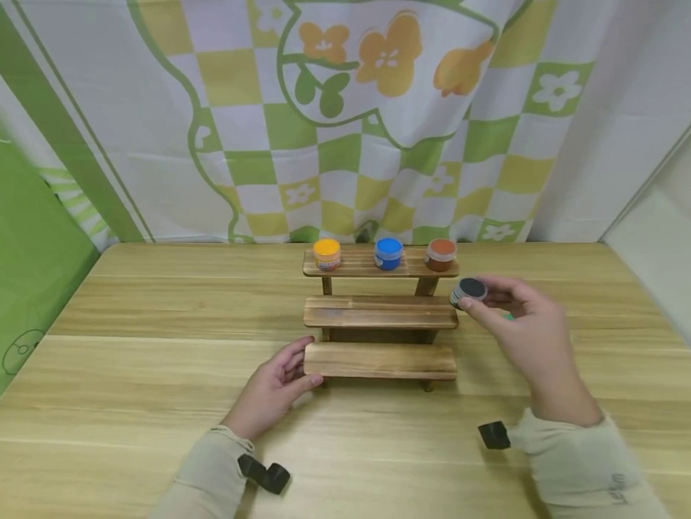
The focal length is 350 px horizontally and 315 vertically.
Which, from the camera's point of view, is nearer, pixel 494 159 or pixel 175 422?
pixel 175 422

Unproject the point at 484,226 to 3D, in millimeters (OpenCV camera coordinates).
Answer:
(260, -68, 673)

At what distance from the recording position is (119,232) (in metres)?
0.714

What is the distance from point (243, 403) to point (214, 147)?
398 mm

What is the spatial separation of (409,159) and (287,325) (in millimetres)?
347

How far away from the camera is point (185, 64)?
1.401 feet

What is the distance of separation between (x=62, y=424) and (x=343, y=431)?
0.386 metres

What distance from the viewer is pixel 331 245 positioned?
0.438 m

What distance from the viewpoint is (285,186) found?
0.576 metres

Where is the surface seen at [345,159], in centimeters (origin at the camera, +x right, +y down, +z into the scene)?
(-0.1, -17.9, 56.3)

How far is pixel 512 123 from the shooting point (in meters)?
0.515

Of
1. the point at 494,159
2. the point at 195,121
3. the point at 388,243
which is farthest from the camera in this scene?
the point at 494,159

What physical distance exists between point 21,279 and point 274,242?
430 mm

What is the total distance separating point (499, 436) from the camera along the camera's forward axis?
0.373m

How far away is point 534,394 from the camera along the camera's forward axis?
0.354 meters

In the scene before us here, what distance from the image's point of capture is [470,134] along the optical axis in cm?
52.1

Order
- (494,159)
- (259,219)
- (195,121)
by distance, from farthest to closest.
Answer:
1. (259,219)
2. (494,159)
3. (195,121)

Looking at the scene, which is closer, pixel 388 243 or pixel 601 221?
pixel 388 243

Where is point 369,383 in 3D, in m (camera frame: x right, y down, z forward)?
(0.034, 0.195, 0.499)

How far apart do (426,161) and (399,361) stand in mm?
322

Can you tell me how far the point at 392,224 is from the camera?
2.155ft

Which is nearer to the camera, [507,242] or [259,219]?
[259,219]

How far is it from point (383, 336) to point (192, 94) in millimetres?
445
